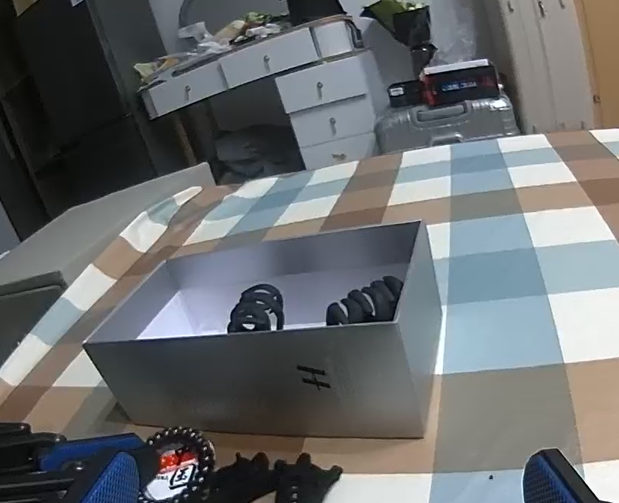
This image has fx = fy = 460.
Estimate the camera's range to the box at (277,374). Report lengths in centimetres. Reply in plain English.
The photo places the box at (277,374) at a depth of 19.7 cm.
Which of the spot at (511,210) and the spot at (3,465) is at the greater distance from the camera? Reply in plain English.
Of the spot at (511,210) and the spot at (3,465), the one with the larger depth is the spot at (511,210).
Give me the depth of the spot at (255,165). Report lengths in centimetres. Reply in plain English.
The z-distance from the camera to the spot at (255,165) is 209.2 cm.
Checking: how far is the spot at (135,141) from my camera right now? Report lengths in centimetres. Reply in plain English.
The spot at (135,141) appears at a camera distance of 199.0 cm.
